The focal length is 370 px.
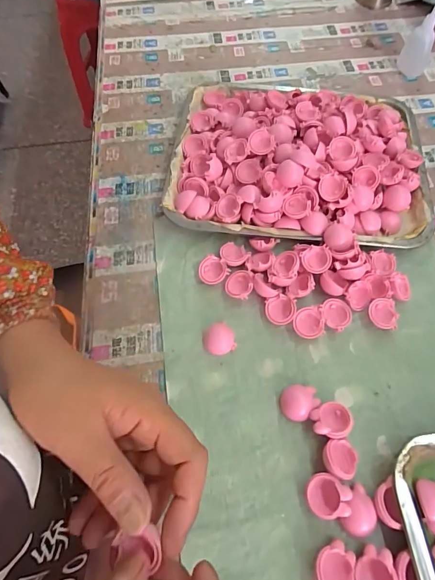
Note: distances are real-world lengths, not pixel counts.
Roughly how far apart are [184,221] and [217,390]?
175 mm

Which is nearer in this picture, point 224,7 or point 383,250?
point 383,250

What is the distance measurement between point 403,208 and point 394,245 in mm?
53

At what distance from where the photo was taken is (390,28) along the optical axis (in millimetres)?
564

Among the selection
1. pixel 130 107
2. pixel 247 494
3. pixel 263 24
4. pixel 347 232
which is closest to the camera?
pixel 247 494

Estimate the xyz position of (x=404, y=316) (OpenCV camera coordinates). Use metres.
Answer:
(0.189, 0.025, 0.368)

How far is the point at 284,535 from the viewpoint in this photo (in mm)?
306

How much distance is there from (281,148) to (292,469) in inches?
12.42

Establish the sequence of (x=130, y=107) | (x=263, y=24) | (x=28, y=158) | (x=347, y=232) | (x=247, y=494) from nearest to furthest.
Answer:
(x=247, y=494), (x=347, y=232), (x=130, y=107), (x=263, y=24), (x=28, y=158)

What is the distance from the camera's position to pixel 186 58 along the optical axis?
1.792 feet

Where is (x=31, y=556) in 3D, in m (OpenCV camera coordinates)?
(-0.107, 0.153, 0.247)

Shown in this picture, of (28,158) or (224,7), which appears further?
(28,158)

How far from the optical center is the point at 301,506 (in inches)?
12.36

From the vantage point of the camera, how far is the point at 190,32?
0.57 meters

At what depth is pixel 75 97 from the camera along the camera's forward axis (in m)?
1.60

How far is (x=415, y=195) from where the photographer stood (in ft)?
1.33

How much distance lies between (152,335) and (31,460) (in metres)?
0.15

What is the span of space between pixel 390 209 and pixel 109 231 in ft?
1.04

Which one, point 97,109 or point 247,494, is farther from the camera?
point 97,109

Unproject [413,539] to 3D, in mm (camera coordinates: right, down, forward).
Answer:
(142, 177, 282)

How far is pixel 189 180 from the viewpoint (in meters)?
0.42

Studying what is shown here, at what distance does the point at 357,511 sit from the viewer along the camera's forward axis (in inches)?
11.65

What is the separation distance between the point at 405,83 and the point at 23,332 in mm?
582
